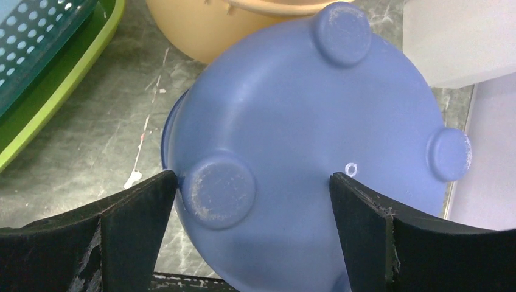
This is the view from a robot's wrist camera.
left or right of the jaws: the container near column 308, row 106
Right
Distance the end effector must still advance to draw even with the light blue perforated basket near column 40, row 22? Give it in centimeters.
16.1 centimetres
Measured only along the gripper's pointing direction, how far away from the fingertips is the container near column 308, row 106? Give it in centimeters.
3.0 centimetres
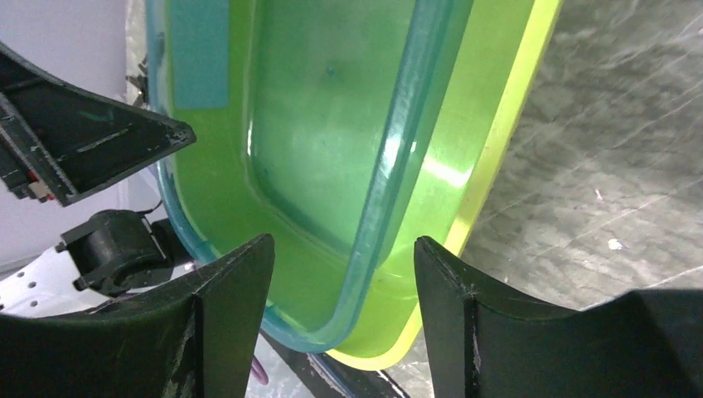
Distance the end effector must still advance to draw even with the container near column 347, row 99? Give it in centimeters.
16.5 centimetres
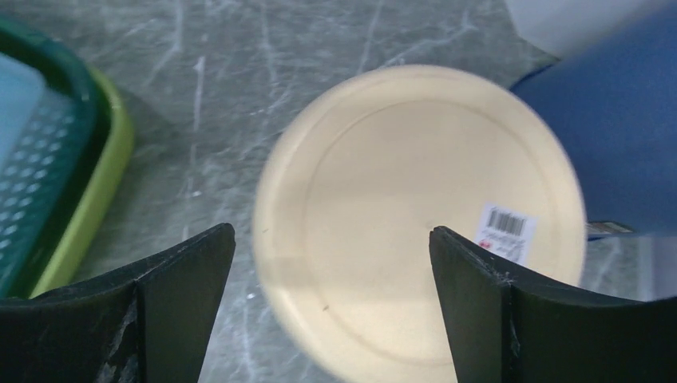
Distance the end effector must still advance to draw even with the white label near column 504, row 235? Give it in centimeters.
2.7 centimetres
